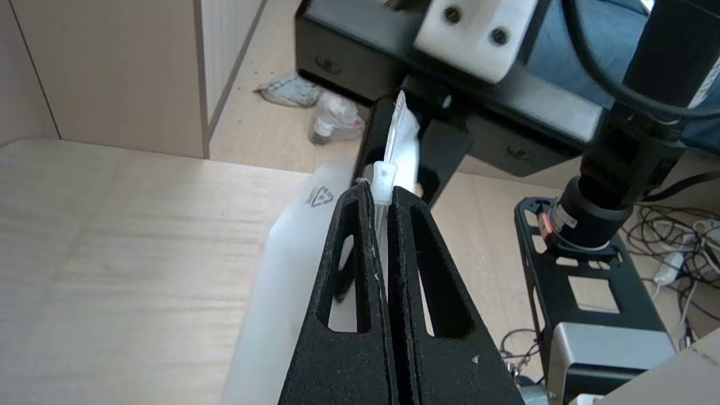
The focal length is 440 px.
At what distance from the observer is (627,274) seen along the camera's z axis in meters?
0.609

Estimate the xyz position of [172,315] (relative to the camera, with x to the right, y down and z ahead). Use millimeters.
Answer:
(-124, 74, 281)

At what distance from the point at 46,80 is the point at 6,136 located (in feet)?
0.207

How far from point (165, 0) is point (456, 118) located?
228mm

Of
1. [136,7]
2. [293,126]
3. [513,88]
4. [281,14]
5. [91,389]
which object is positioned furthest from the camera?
[281,14]

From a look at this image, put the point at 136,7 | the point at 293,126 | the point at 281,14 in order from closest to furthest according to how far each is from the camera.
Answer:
the point at 136,7, the point at 293,126, the point at 281,14

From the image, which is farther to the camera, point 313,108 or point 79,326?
point 313,108

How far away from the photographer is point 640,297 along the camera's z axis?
582 millimetres

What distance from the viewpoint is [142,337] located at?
26.7 cm

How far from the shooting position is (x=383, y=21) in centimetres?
17.2

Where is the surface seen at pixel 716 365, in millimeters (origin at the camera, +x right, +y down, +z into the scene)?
(255, 117, 317)

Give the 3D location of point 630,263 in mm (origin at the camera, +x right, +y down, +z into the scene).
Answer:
(378, 86, 622)

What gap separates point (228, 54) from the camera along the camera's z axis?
176.6 centimetres

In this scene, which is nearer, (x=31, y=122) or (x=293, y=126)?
(x=31, y=122)

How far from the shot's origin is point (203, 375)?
260 mm

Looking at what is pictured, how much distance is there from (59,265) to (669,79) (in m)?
0.557

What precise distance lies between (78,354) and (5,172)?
17.7 centimetres

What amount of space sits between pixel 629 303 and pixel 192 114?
1.866 feet

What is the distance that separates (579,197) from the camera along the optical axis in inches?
22.75

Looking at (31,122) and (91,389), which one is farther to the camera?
(31,122)

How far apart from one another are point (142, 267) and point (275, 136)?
54.57 inches

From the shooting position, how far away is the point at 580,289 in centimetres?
57.9

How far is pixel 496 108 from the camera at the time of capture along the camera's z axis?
168mm
